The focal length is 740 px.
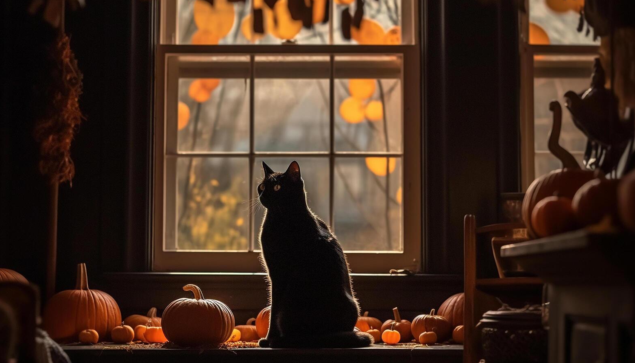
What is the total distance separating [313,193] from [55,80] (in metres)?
1.26

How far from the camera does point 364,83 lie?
11.6 ft

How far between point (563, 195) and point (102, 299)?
202cm

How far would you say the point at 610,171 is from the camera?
1.89 m

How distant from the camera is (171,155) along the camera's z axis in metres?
3.50

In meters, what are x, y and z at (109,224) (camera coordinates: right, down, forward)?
(-0.95, 0.19, 3.38)

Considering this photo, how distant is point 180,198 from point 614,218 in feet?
8.03

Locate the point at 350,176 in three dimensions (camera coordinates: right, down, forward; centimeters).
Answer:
(16, -2, 350)

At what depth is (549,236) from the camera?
1612 millimetres

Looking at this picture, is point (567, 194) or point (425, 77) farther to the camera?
point (425, 77)

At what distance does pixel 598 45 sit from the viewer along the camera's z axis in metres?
3.57

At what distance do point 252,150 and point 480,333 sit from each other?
4.93 feet

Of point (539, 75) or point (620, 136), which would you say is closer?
point (620, 136)

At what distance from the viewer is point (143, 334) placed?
3.05m

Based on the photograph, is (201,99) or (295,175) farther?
(201,99)

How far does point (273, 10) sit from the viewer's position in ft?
4.69

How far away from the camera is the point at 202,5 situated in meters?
3.56

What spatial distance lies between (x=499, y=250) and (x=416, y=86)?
0.98 m

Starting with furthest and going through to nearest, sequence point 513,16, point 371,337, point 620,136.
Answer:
point 513,16 > point 371,337 > point 620,136

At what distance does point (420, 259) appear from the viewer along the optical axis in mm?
3437

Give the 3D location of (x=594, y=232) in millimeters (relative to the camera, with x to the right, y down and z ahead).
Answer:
(433, 80, 1154)

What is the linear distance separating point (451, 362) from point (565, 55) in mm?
1625

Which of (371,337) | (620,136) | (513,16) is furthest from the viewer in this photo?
(513,16)
